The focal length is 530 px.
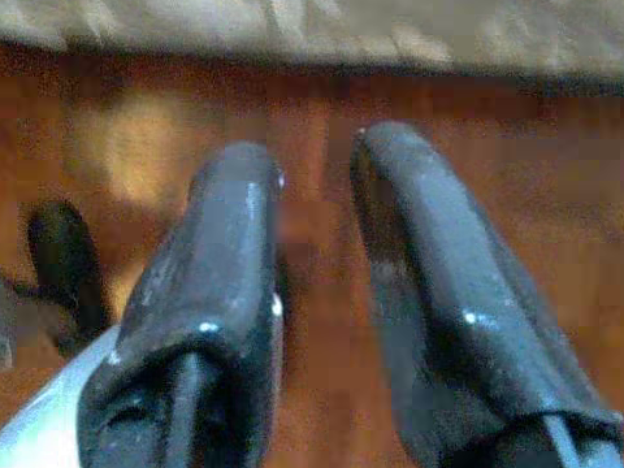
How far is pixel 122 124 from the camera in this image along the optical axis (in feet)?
2.156

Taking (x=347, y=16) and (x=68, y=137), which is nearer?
(x=347, y=16)

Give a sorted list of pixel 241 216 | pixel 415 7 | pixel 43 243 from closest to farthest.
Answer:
pixel 241 216 < pixel 415 7 < pixel 43 243

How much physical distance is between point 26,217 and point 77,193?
0.256ft

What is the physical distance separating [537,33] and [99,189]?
536mm

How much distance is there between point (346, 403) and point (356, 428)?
0.039 meters

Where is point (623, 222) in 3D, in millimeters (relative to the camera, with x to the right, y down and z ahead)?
(416, -15, 697)

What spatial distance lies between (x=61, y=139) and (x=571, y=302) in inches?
28.02

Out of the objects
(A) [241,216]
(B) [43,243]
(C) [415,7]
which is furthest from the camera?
(B) [43,243]

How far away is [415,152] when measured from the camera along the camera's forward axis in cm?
7.9

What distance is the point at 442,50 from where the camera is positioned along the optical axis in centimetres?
45.6

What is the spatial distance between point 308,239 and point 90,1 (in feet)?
1.239

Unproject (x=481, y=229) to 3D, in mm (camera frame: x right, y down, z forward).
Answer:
(21, -1, 66)

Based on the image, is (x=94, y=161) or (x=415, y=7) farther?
(x=94, y=161)

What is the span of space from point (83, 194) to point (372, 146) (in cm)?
66.4

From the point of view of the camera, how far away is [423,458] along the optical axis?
72 mm

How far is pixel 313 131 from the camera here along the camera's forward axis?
66.1 centimetres

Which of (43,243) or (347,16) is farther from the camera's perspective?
(43,243)

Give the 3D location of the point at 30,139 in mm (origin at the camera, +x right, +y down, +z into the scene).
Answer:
(-367, -122, 664)

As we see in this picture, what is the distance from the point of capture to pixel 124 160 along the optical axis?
0.664m

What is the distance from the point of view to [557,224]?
697mm

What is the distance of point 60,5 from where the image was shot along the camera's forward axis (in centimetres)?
42.0

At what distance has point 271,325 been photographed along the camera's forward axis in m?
0.065
